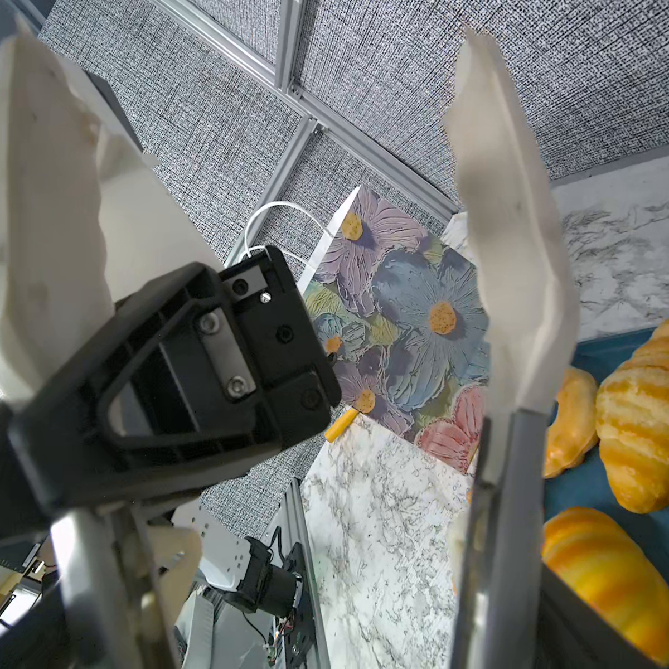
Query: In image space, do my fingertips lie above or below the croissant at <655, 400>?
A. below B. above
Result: A
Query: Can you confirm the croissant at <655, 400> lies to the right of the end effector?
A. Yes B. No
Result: A
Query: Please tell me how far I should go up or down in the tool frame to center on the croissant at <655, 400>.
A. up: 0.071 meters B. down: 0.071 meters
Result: B
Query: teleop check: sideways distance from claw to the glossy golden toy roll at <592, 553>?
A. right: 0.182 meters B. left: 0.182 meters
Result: A
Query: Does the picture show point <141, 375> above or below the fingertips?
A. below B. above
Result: B
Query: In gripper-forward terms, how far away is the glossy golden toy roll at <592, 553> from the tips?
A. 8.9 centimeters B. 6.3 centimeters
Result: A
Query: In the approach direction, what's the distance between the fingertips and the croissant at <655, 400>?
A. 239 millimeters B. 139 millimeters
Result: B
